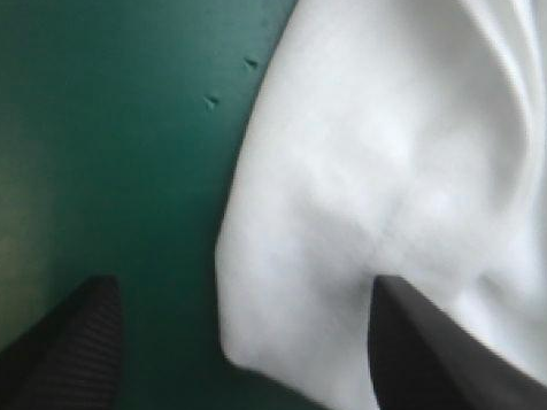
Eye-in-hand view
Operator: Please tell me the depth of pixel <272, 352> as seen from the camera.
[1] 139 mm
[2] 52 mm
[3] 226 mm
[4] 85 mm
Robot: 1
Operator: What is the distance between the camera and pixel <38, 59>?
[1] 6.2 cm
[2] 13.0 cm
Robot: 2
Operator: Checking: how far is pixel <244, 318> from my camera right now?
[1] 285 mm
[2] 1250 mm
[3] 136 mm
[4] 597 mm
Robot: 3
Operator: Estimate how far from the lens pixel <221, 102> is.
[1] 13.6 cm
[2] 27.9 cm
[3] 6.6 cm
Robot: 1
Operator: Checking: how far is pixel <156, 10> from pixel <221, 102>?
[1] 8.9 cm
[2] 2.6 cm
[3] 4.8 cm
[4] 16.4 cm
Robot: 2
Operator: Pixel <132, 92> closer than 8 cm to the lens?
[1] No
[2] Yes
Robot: 1
